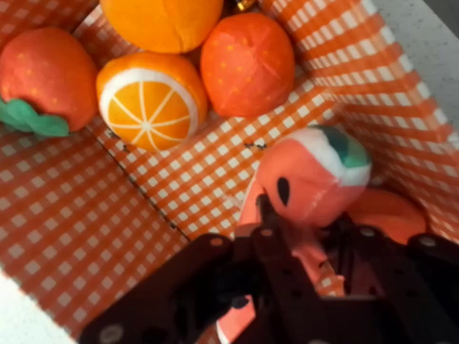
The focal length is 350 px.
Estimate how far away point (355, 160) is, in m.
0.14
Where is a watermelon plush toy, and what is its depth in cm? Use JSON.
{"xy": [310, 177], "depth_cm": 14.4}
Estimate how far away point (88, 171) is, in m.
0.21
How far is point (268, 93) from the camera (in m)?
0.16
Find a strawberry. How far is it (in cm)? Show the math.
Position in the image: (44, 79)
Opposite edges: (46, 27), (46, 135)
Span in the image = 135 - 27 = 108 px
Real span ~ 5.3 cm
Depth = focal length * real span / span in the image = 350 * 5.3 / 108 = 17.2 cm
